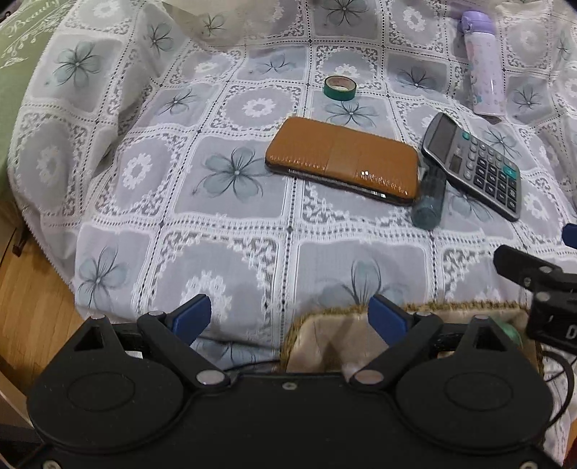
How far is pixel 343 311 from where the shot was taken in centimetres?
19.7

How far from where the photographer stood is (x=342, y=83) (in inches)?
13.60

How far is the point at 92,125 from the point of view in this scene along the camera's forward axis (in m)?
0.244

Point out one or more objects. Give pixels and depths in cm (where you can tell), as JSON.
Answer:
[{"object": "brown wallet", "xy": [343, 159], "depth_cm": 25.0}, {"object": "green plush", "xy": [510, 330]}, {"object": "basket", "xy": [337, 338], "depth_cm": 20.9}, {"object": "lace cloth", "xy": [231, 231]}]

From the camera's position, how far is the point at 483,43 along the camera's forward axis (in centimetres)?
26.4

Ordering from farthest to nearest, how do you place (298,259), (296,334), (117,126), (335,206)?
(117,126) > (335,206) > (298,259) > (296,334)

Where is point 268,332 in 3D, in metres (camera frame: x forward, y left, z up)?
(0.205, 0.018, -0.077)

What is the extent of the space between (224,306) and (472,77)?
499 millimetres

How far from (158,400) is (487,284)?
25.1cm

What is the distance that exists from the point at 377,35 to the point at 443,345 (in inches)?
17.68

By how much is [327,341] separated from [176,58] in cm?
49.2

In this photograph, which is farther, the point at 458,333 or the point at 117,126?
the point at 117,126

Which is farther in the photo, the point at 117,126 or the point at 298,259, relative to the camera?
the point at 117,126

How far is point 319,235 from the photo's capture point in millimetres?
221

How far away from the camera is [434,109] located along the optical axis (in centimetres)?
34.0

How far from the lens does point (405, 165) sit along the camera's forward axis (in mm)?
246

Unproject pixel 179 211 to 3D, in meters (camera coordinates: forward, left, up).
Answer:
(0.241, 0.107, 0.023)

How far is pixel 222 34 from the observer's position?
0.379m
